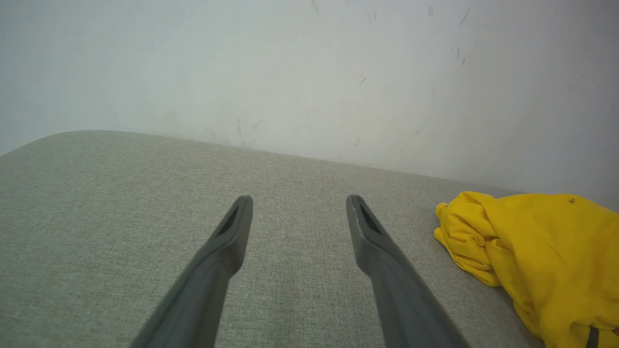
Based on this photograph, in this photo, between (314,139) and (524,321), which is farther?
(314,139)

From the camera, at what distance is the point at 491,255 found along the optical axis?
20.7 centimetres

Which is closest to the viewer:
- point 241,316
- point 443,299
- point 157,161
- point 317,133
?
point 241,316

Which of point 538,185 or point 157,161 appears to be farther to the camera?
point 538,185

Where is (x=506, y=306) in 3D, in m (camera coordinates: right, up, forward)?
(0.174, -0.119, 0.197)

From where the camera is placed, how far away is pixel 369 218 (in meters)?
0.089

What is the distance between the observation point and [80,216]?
0.689 feet

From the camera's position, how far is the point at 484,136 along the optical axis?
524 millimetres

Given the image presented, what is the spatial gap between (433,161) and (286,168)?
39.8 cm

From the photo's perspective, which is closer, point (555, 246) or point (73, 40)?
point (555, 246)

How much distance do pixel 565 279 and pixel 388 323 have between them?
19.4 centimetres

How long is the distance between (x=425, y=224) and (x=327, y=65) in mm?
330

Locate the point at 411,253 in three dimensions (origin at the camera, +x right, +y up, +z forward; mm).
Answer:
(104, -82, 232)

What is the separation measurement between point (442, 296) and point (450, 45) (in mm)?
436

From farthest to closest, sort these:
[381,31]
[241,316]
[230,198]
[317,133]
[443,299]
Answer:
[317,133]
[381,31]
[230,198]
[443,299]
[241,316]

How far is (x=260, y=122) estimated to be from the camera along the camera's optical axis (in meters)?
0.514

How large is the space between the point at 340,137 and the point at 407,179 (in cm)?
19.3

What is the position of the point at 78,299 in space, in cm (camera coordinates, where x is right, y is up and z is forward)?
(-15.2, -8.7, 15.1)

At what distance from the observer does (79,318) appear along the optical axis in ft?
0.468

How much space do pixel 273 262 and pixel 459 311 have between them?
0.512 feet

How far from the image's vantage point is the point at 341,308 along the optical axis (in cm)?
17.5

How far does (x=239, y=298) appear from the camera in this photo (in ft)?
0.554

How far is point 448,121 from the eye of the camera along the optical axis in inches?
19.97
